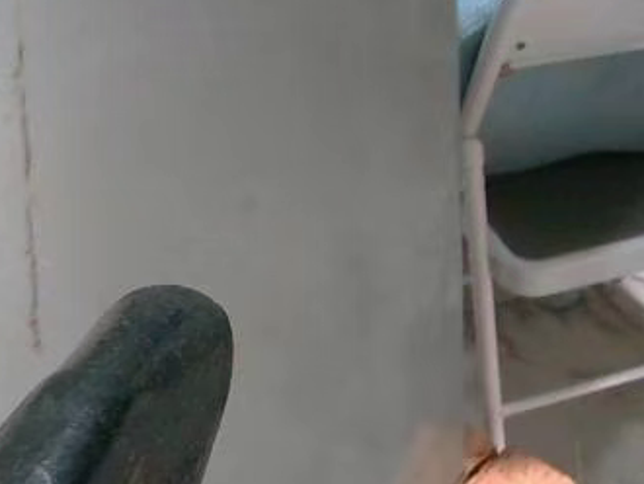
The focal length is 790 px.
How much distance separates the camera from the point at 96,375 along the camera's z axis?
2.97 inches

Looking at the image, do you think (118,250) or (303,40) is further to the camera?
(303,40)

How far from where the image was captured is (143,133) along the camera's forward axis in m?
0.32

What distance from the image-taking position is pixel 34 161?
0.29 m

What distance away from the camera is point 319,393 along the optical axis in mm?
464

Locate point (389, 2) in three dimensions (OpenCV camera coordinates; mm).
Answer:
(37, -127, 430)

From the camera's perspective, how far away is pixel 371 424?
52.7cm

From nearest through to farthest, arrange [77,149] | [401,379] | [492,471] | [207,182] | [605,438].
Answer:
1. [77,149]
2. [207,182]
3. [401,379]
4. [492,471]
5. [605,438]

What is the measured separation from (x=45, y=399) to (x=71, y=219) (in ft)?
0.80

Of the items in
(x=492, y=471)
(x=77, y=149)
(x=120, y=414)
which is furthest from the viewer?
(x=492, y=471)

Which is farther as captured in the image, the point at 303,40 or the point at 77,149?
the point at 303,40

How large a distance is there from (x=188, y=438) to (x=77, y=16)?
0.24 meters

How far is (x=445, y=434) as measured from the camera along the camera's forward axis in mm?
642

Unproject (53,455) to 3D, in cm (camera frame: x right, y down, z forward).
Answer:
(-2.2, 1.8, 6.6)

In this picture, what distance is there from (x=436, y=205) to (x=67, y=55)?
0.945 feet

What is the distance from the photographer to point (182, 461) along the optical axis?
0.09 m

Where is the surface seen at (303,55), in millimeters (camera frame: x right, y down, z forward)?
(-8, -88, 386)

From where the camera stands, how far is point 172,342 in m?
0.09

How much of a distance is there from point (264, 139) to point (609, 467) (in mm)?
710

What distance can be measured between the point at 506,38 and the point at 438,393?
27.7cm

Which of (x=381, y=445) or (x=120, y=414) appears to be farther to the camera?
(x=381, y=445)

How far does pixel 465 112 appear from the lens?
0.66 meters

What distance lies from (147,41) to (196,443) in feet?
0.82
